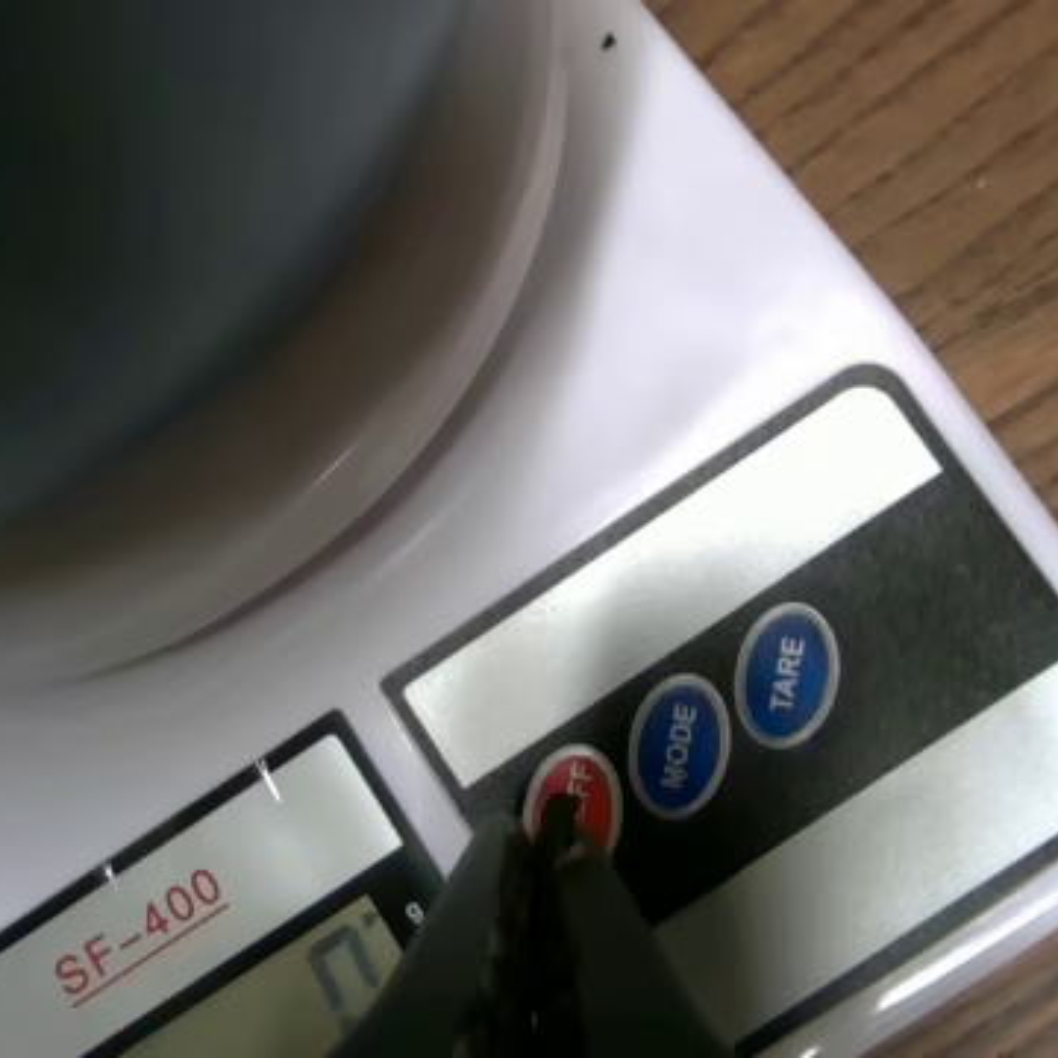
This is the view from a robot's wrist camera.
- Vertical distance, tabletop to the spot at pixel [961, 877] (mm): 15
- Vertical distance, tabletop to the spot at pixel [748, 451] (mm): 21
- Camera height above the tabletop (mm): 128
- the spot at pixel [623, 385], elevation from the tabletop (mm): 22
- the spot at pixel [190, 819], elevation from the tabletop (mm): 22
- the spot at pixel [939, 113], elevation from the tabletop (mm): 0
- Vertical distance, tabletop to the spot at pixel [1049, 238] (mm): 0
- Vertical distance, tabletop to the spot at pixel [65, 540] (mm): 42
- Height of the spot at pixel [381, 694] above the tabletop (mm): 22
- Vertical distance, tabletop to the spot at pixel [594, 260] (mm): 23
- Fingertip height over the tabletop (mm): 30
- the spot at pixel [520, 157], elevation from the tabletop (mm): 36
